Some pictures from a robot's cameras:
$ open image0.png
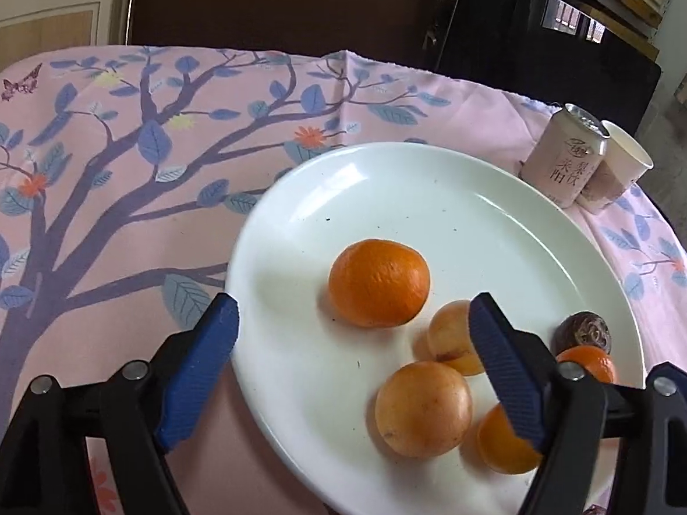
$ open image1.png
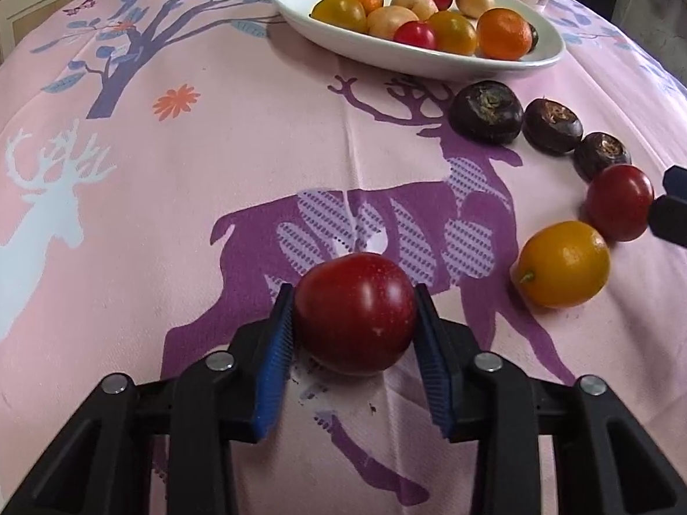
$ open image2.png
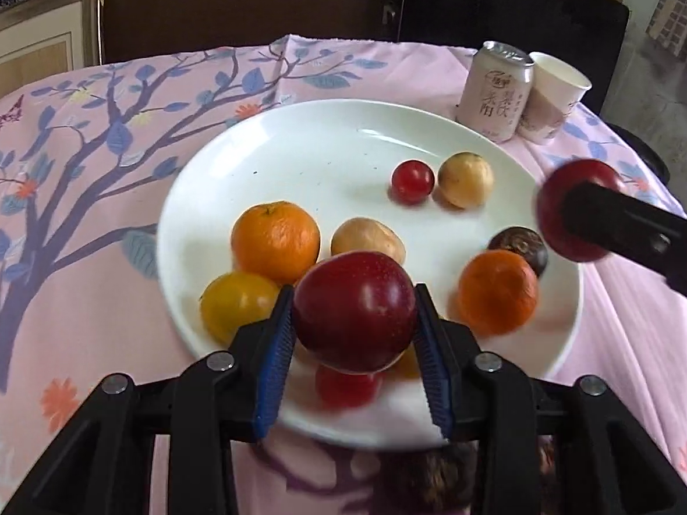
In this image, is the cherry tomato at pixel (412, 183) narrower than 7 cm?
Yes

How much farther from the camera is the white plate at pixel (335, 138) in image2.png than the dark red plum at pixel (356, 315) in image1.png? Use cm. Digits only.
19.1

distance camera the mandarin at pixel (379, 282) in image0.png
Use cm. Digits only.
15.0

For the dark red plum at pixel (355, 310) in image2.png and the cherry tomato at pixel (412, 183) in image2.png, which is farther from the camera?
cherry tomato

